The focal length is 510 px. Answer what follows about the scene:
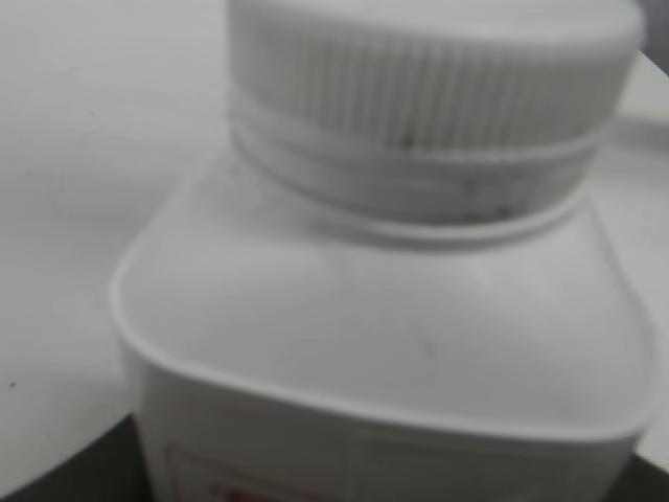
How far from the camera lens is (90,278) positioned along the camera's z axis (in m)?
0.21

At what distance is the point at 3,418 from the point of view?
16.9 cm

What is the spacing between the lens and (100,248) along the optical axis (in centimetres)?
22.3

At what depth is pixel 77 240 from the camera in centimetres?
22.4
